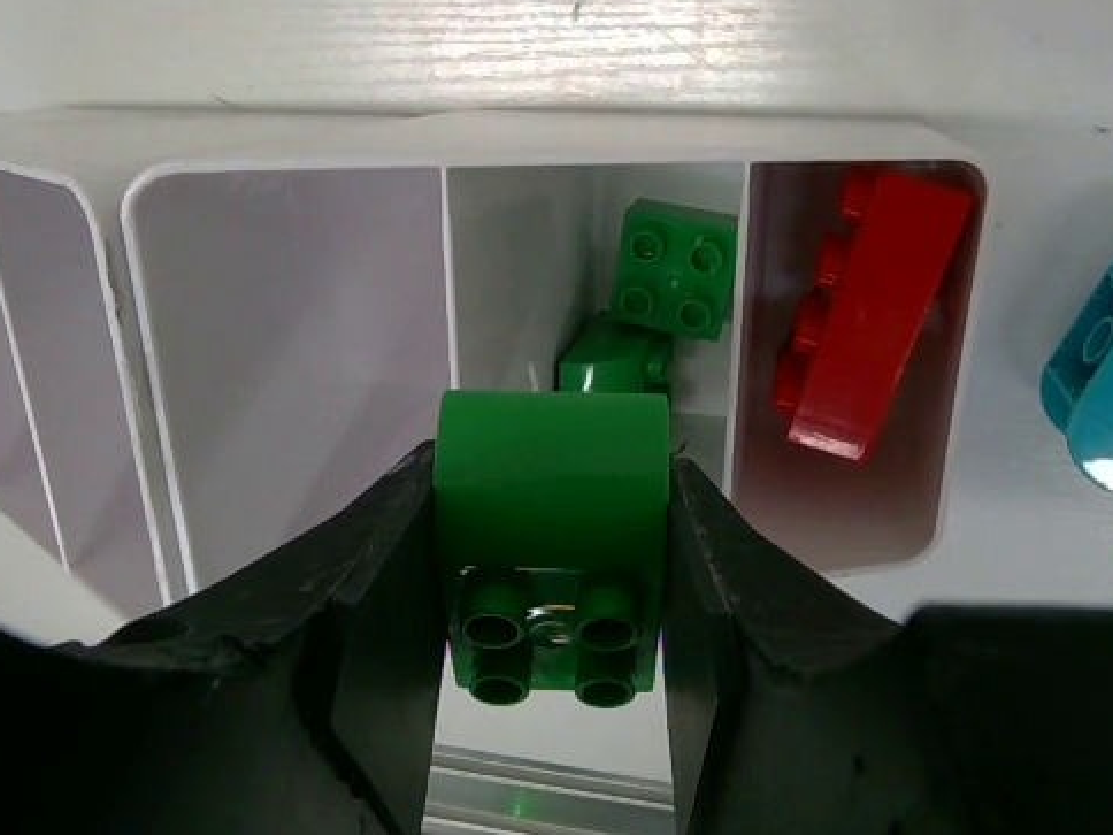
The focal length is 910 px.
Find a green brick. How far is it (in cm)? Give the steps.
Location: (677, 251)
Opposite edges: (667, 331), (684, 208)
Size in pixels = sqrt((684 - 667)^2 + (331 - 208)^2) = 124 px
True size: about 3.4 cm
Distance from the camera = focal length * true size / size in pixels = 910 * 3.4 / 124 = 25.0 cm
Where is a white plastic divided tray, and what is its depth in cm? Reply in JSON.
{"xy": [175, 325], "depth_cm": 15.8}
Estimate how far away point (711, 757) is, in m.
0.079
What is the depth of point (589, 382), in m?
0.230
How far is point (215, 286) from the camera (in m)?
0.167
